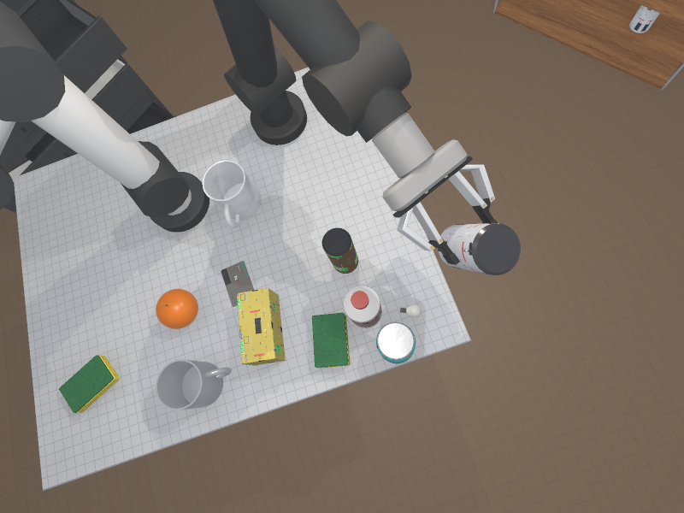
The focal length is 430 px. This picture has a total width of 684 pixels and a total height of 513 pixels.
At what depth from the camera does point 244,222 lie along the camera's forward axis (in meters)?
0.940

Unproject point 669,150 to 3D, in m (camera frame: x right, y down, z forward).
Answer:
(1.345, -0.433, 1.768)

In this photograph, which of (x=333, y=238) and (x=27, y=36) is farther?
(x=333, y=238)

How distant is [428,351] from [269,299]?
0.315 metres

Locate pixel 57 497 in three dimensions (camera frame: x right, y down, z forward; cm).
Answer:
(-112.5, 95.3, 170.6)

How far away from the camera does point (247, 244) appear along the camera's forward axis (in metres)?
0.925

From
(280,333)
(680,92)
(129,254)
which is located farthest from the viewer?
(680,92)

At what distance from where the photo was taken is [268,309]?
0.803 metres

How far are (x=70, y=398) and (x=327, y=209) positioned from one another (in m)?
0.637

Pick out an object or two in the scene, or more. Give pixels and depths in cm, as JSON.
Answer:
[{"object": "bottle", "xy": [362, 307], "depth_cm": 72.0}, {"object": "card", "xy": [237, 280], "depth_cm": 90.3}, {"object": "jar", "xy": [396, 342], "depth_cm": 73.4}, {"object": "mug", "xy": [185, 384], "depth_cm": 85.3}]

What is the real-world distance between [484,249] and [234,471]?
59.19 inches

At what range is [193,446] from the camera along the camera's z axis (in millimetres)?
1691

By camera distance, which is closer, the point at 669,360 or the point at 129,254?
the point at 129,254

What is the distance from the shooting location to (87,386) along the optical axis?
855 mm

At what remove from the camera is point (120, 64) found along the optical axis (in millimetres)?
1736

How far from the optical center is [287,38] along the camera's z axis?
0.514 m

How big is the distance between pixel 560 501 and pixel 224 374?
1.325 metres

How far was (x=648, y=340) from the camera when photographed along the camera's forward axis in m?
1.581
